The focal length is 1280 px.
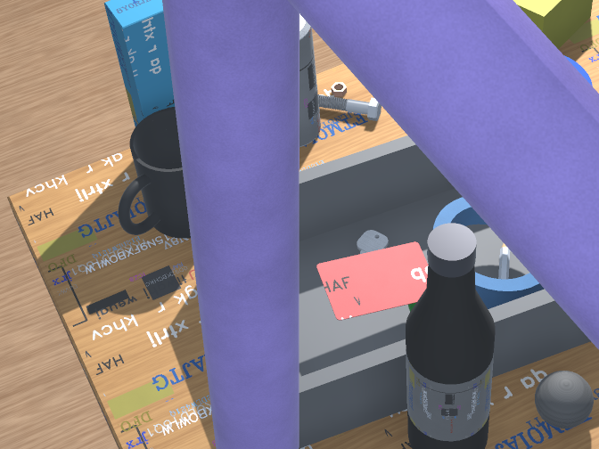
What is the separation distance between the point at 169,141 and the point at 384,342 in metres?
0.266

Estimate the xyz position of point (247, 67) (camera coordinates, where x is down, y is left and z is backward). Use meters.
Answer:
(-0.047, 0.016, -0.382)

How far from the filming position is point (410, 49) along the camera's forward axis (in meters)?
0.301

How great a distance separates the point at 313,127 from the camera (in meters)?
1.160

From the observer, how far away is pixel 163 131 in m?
1.109

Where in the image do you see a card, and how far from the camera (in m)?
(374, 280), 1.002 m

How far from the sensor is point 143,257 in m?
1.103

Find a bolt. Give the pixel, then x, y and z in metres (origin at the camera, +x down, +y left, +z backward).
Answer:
(352,106), at (-0.109, -0.049, -1.182)

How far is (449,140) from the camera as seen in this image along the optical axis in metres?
0.304

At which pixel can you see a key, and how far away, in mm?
(372,241), 1087 mm

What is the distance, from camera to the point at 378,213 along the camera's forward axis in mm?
1109

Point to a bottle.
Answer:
(449, 349)

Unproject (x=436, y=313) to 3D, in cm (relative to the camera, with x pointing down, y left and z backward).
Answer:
(5.7, -8.8, -82.9)

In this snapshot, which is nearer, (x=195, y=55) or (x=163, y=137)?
(x=195, y=55)

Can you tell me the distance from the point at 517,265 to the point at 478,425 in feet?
0.622

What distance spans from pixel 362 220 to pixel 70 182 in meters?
0.273

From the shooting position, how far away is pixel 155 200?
3.553 feet

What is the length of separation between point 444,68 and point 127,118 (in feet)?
6.109

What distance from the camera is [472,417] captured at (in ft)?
2.962

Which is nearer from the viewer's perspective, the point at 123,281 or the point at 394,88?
the point at 394,88

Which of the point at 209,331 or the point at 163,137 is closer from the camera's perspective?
the point at 209,331
